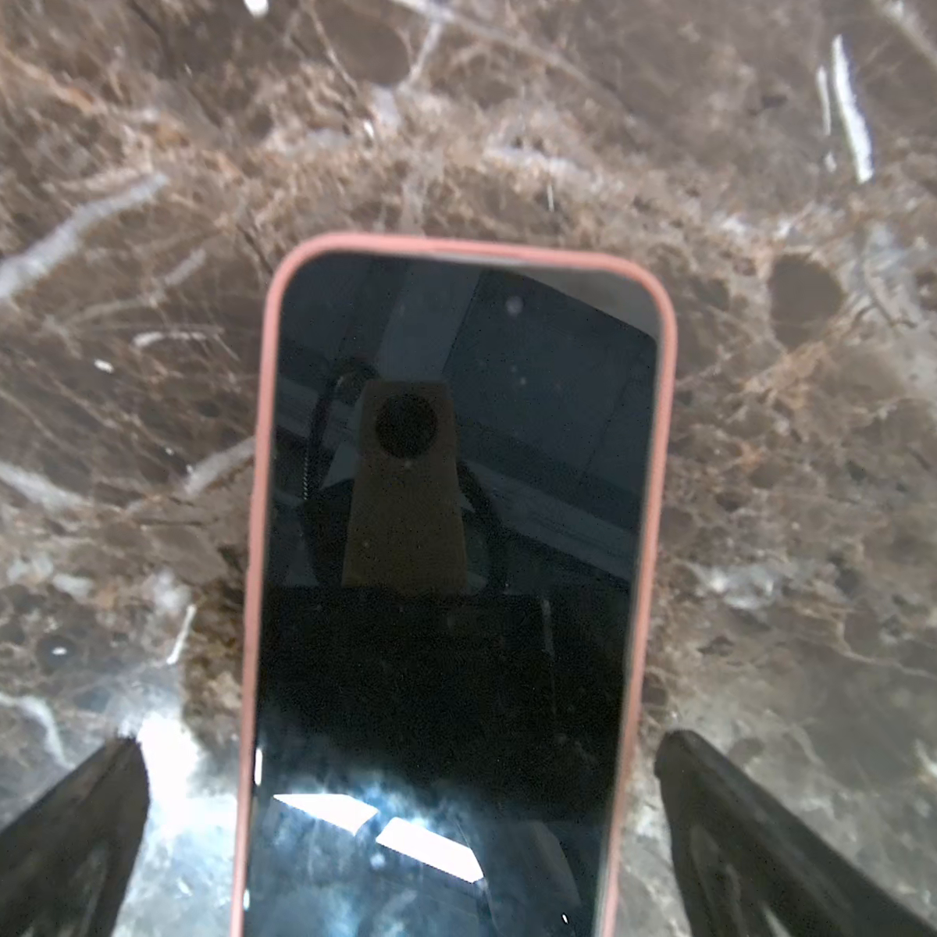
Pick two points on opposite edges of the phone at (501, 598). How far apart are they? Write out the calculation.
Real size ~ 7.9 cm
Edge pixels: (247, 582), (649, 608)
Apparent size = sqrt((649 - 247)**2 + (608 - 582)**2) = 403 px
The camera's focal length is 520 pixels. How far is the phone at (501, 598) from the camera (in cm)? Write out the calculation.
Distance = focal length * real size / apparent size = 520 * 7.9 / 403 = 10.2 cm
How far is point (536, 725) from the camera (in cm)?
10.3
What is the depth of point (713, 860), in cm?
8.1
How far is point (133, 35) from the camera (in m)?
0.101
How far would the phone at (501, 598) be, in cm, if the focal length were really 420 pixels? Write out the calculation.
Distance = focal length * real size / apparent size = 420 * 7.9 / 403 = 8.2 cm
